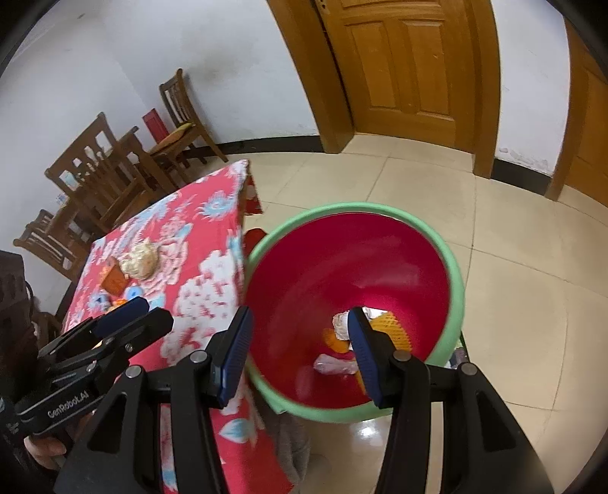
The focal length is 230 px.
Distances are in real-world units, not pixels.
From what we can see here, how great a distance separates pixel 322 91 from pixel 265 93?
38.3 centimetres

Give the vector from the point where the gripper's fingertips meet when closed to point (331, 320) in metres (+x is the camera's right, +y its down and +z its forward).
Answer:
(0.053, 0.092, 0.292)

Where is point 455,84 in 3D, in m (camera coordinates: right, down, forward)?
(0.763, -0.830, 0.741)

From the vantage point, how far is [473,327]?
1.840ft

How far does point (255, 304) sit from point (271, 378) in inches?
3.76

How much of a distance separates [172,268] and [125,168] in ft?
3.582

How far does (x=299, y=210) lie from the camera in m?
1.129

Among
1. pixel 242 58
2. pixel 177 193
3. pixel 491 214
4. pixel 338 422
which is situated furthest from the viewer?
pixel 242 58

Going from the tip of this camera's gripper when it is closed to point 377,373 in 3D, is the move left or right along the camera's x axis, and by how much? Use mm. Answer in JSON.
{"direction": "right", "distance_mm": 25}

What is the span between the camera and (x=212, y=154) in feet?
6.488

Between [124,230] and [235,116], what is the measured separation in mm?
1381

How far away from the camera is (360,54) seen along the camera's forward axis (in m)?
0.914

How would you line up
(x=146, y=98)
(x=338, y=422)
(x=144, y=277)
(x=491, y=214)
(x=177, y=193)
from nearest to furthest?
(x=338, y=422) < (x=144, y=277) < (x=177, y=193) < (x=491, y=214) < (x=146, y=98)

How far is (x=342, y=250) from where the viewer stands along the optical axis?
1.103ft

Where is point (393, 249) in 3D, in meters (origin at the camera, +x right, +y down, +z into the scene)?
(0.120, -0.003, 0.292)

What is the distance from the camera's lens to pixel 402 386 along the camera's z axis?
6.3 cm

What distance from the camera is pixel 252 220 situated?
1208 millimetres

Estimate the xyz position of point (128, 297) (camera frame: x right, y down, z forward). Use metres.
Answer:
(-0.272, 0.071, 0.286)

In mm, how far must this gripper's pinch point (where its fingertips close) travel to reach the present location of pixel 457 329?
120

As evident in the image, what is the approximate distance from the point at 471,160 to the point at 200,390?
4.648ft

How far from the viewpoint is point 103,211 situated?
2.937ft

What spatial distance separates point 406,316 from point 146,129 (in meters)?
2.797

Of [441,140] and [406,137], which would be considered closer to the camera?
[441,140]

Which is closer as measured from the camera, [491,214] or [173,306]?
[173,306]

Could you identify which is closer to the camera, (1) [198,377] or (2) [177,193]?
(1) [198,377]

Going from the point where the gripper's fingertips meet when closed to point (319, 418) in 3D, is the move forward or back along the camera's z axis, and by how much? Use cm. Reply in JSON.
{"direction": "forward", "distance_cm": 2.3}

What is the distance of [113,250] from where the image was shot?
0.420 metres
